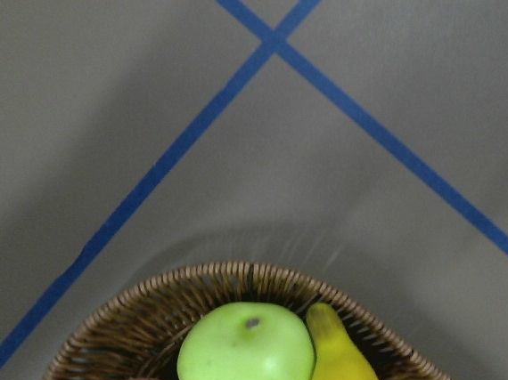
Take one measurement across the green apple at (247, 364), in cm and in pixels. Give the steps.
Real size ≈ 7.0 cm
Endpoints: (177, 364), (314, 364)
Size in pixels = 314 - 177 = 137 px
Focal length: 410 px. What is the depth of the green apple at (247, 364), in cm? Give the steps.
Distance from the camera = focal length * real size / size in pixels = 410 * 7.0 / 137 = 20.9 cm
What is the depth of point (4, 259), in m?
0.26
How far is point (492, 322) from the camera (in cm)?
27.8
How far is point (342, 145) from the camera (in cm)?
26.3
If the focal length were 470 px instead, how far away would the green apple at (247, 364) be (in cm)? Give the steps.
Distance from the camera = focal length * real size / size in pixels = 470 * 7.0 / 137 = 24.0 cm
